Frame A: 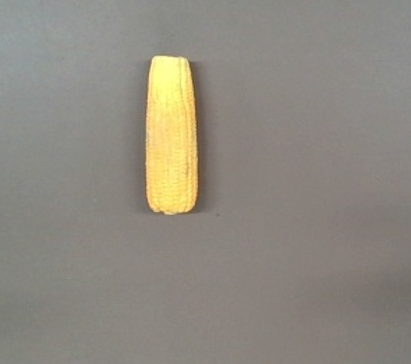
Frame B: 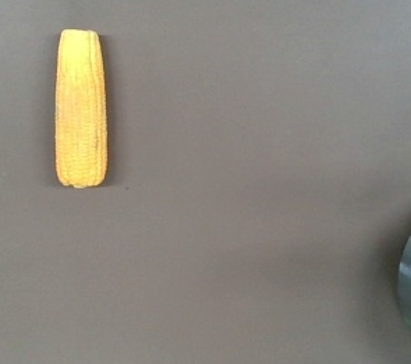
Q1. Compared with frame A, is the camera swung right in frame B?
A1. Yes.

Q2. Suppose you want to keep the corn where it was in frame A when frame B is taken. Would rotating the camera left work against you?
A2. No.

